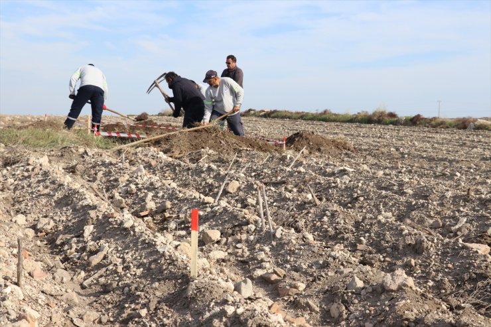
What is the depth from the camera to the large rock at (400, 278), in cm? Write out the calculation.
Opposite edges: (382, 283), (413, 280)
True size across the line of sight ≈ 21.8 cm
Size in pixels = sqrt((413 - 382)^2 + (283 - 280)^2) = 31 px
Focal length ≈ 600 px
Depth = focal length * true size / size in pixels = 600 * 21.8 / 31 = 421.9 cm
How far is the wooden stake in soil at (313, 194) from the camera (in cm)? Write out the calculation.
Opposite edges: (307, 185), (318, 205)
True size across the line of sight ≈ 24.2 cm
Size in pixels = sqrt((318 - 307)^2 + (205 - 185)^2) = 23 px
Depth = focal length * true size / size in pixels = 600 * 24.2 / 23 = 631.3 cm
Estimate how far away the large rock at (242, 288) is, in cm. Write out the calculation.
Opposite edges: (246, 277), (246, 298)
True size across the line of sight ≈ 14.2 cm
Size in pixels = 298 - 277 = 21 px
Depth = focal length * true size / size in pixels = 600 * 14.2 / 21 = 405.7 cm
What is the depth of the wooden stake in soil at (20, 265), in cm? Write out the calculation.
Opposite edges: (20, 238), (19, 286)
True size across the line of sight ≈ 32.2 cm
Size in pixels = sqrt((20 - 19)^2 + (286 - 238)^2) = 48 px
Depth = focal length * true size / size in pixels = 600 * 32.2 / 48 = 402.5 cm
